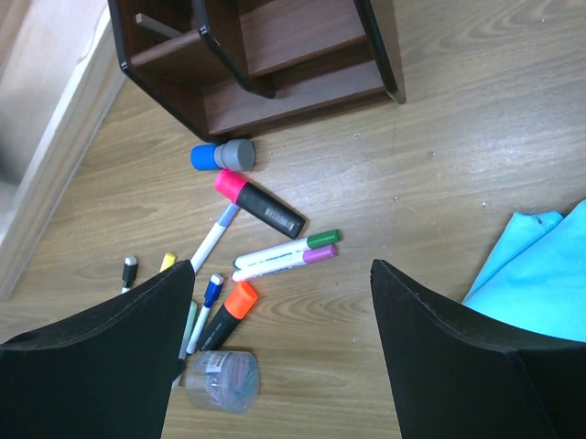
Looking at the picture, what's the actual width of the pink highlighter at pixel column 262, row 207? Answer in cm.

Close to 2.7 centimetres.

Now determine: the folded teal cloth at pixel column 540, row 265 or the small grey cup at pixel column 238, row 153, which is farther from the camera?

Looks like the small grey cup.

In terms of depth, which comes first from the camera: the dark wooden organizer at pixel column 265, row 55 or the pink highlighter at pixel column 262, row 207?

Closer: the dark wooden organizer

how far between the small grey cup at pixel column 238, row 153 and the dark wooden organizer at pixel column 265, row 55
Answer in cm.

Roughly 10.6 centimetres in a straight line.

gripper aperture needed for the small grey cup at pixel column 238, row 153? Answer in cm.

That'd be about 4.1 centimetres.

